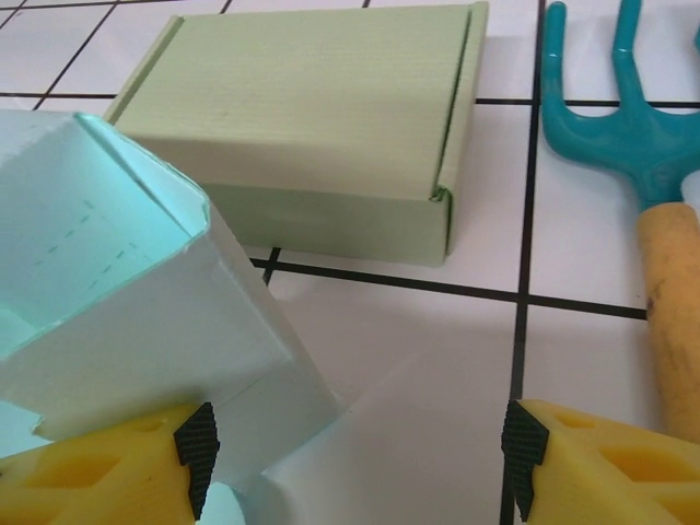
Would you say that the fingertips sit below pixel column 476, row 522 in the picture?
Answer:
no
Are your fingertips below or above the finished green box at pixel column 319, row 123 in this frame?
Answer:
below
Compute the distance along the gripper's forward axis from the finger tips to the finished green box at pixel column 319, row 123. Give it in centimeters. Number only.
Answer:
9.8
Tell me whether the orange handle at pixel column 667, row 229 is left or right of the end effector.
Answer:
right
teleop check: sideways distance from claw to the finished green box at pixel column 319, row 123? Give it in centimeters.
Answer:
left: 1.3
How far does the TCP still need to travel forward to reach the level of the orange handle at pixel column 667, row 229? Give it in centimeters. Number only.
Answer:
6.2
